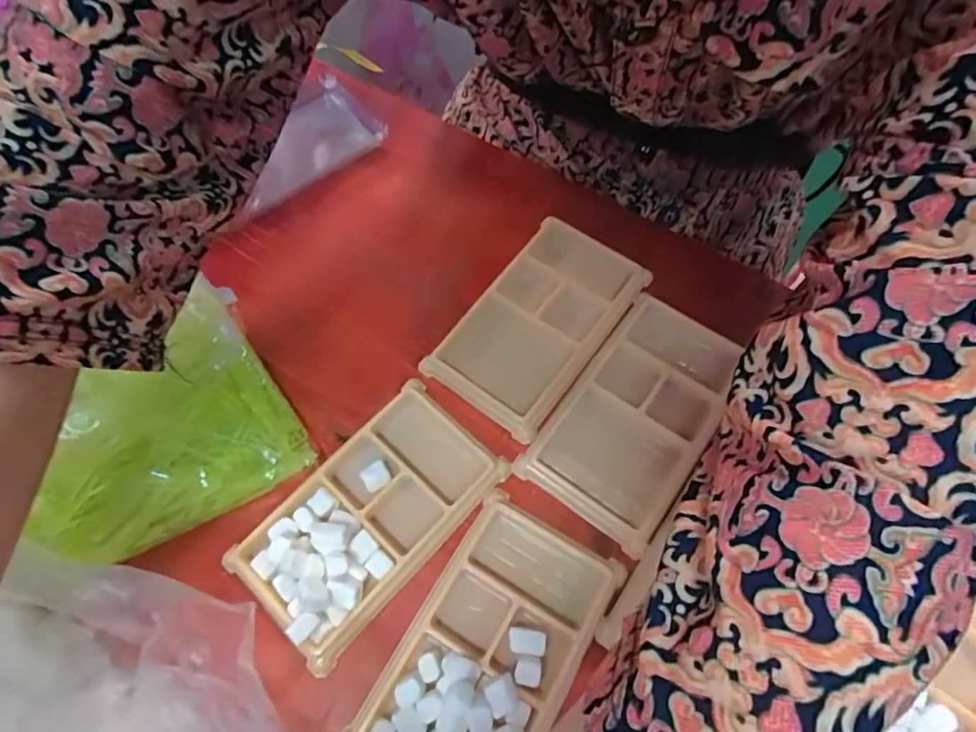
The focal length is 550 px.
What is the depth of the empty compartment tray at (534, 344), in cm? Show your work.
Endpoints: (596, 240), (472, 406)
Physical size ≈ 12.5 cm
Size in the image = sqrt((596 - 472)^2 + (406 - 240)^2) = 207 px
Depth = focal length * physical size / size in the image = 550 * 12.5 / 207 = 33.2 cm
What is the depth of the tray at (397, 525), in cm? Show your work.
Endpoints: (461, 428), (272, 619)
Physical size ≈ 13.9 cm
Size in the image = sqrt((461 - 272)^2 + (619 - 428)^2) = 269 px
Depth = focal length * physical size / size in the image = 550 * 13.9 / 269 = 28.4 cm
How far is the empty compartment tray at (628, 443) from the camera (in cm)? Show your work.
Endpoints: (709, 330), (574, 512)
Physical size ≈ 12.7 cm
Size in the image = sqrt((709 - 574)^2 + (512 - 330)^2) = 227 px
Depth = focal length * physical size / size in the image = 550 * 12.7 / 227 = 30.8 cm
